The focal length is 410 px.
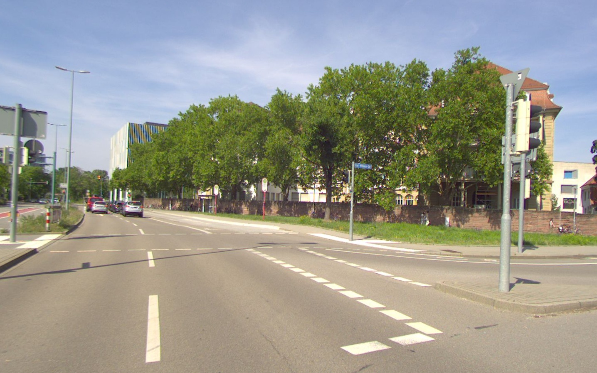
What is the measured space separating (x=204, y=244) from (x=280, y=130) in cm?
4014

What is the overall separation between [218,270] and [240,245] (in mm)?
5654

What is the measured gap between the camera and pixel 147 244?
14203 mm

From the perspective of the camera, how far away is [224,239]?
16.8 metres

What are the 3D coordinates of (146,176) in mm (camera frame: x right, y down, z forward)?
(-26643, -1638, 72560)

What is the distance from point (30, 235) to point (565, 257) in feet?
71.4

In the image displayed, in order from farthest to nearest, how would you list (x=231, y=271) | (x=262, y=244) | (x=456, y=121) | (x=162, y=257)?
(x=456, y=121) > (x=262, y=244) > (x=162, y=257) > (x=231, y=271)

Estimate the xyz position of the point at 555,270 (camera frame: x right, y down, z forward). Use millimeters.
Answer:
(7476, 2343, 11997)

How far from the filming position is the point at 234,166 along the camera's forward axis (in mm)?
57333

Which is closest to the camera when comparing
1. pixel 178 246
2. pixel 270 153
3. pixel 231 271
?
pixel 231 271

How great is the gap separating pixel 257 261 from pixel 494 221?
4049 cm

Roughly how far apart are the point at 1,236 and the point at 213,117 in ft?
173

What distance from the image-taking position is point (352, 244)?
1688 centimetres

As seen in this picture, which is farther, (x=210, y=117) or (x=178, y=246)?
(x=210, y=117)

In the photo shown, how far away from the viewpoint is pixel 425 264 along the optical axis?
11.7 m

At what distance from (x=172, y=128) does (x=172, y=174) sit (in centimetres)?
1211

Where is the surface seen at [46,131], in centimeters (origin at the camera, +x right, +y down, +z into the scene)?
(-897, -188, 1470)

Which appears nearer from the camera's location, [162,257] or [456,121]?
[162,257]

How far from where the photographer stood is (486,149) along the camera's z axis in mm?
41921

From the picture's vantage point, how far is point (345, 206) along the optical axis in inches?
2077

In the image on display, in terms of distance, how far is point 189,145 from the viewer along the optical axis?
6429cm

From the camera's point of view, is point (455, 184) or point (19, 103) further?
point (455, 184)

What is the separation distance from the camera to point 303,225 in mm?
26898
